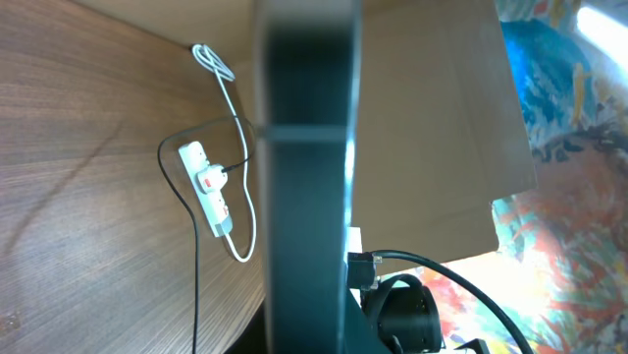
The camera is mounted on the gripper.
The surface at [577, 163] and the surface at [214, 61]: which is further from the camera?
surface at [577, 163]

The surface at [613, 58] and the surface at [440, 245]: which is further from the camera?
surface at [613, 58]

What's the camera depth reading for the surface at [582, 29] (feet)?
6.8

